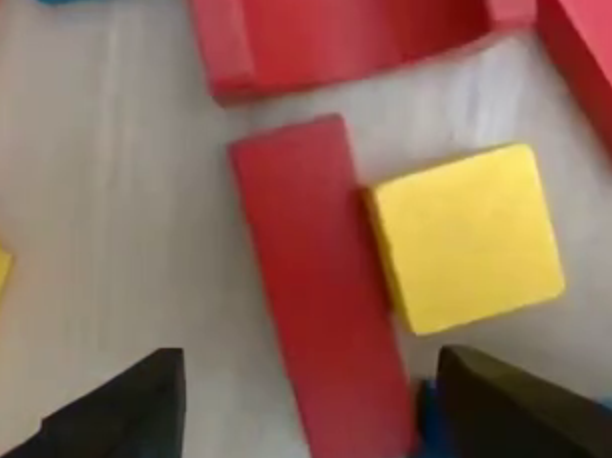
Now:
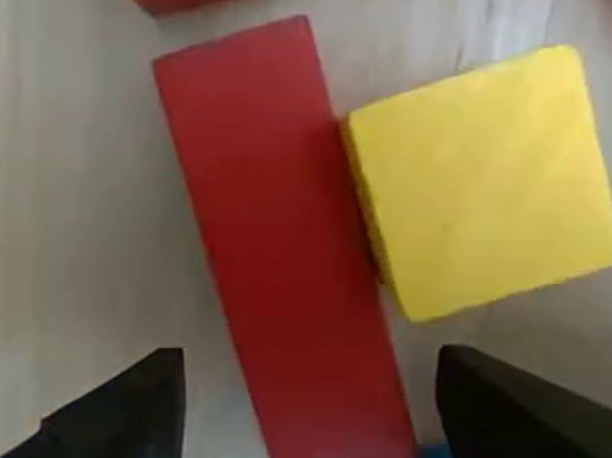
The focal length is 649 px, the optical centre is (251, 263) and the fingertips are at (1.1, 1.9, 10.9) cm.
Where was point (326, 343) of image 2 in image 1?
[350, 350]
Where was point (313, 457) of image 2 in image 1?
[339, 439]
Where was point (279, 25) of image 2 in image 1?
[321, 120]
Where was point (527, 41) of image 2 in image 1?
[499, 133]
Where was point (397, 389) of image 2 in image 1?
[404, 389]
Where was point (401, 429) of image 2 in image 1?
[407, 419]
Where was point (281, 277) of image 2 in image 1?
[317, 300]
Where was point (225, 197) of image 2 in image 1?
[278, 243]
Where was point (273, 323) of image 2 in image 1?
[311, 334]
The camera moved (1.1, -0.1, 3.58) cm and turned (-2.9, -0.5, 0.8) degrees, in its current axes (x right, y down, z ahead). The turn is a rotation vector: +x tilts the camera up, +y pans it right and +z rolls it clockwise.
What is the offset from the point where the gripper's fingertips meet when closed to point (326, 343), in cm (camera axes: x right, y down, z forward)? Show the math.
Same point in image 1: (350, 350)
Lens distortion: small
Corrected for the turn = (350, 350) rotated by (2.9, 0.5, -0.8) degrees = (356, 315)
Parallax in x = 356 − 326 = 30 px
Pixels from centre = 356 − 251 = 105 px
Depth = (focal length × move right − pixels from centre × move ahead) / parallax = (649 × 1.1 − 105 × 3.58) / 30 = (713.9 − 375.9) / 30 = 338 / 30 = 11.3 cm
Right of the camera = (x − centre x) × depth / focal length = (326 − 251) × 11.3 / 649 = 1.3 cm
Down from the camera = (y − centre y) × depth / focal length = (343 − 263) × 11.3 / 649 = 1.4 cm
From the fingertips = (right, down, depth) − fingertips = (1.3, 1.4, 11.3) − (1.1, 1.9, 10.9) = (0.2, -0.5, 0.4) cm
If I closed now, would that point be between the fingertips? maybe
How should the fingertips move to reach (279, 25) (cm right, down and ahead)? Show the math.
Same point in image 1: (321, 120)
Lens distortion: small
Corrected for the turn = (321, 120) rotated by (2.9, 0.5, -0.8) degrees = (325, 84)
Parallax in y = 84 − 25 = 59 px
Pixels from centre = 84 − 263 = -179 px
Depth = (focal length × move down − pixels from centre × move ahead) / parallax = (649 × (-0.1) − (-179) × 3.58) / 59 = (-64.9 − (-640.82)) / 59 = 575.92 / 59 = 9.8 cm
Right of the camera = (x − centre x) × depth / focal length = (279 − 251) × 9.8 / 649 = 0.4 cm
Down from the camera = (y − centre y) × depth / focal length = (25 − 263) × 9.8 / 649 = -3.6 cm
From the fingertips = (right, down, depth) − fingertips = (0.4, -3.6, 9.8) − (1.1, 1.9, 10.9) = (-0.7, -5.5, -1.1) cm
If I closed now, would that point be between the fingertips? no
